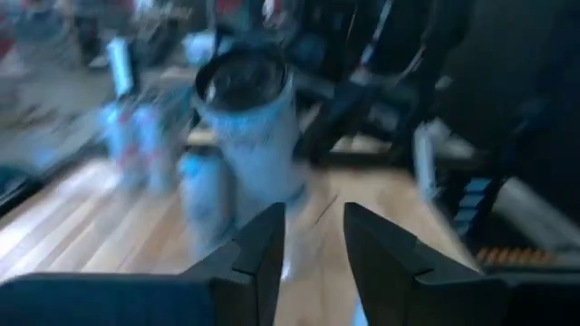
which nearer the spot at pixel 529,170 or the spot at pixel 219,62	The spot at pixel 219,62
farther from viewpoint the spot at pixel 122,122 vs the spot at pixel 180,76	The spot at pixel 180,76
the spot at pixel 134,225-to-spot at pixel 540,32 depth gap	128 mm
